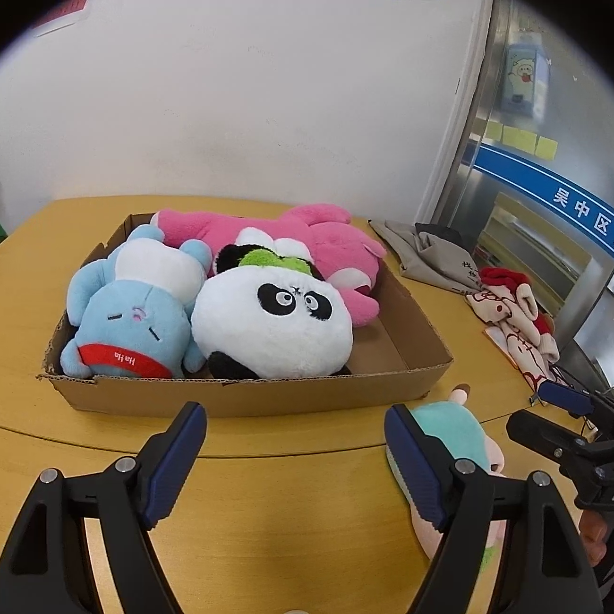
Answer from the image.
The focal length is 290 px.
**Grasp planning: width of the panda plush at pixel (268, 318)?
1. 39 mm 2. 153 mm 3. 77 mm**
2.

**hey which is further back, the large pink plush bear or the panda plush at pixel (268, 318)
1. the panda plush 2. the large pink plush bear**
2.

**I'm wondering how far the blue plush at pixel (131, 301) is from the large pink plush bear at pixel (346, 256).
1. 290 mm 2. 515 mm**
1.

